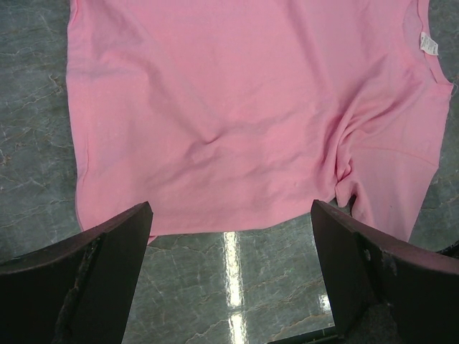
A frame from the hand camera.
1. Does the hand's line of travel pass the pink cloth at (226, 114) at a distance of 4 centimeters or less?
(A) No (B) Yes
(A) No
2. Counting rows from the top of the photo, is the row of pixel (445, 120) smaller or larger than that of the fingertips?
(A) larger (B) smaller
(B) smaller
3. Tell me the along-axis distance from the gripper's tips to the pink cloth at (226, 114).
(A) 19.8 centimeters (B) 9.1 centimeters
(A) 19.8 centimeters
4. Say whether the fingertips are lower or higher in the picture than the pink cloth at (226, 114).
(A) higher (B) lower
(B) lower
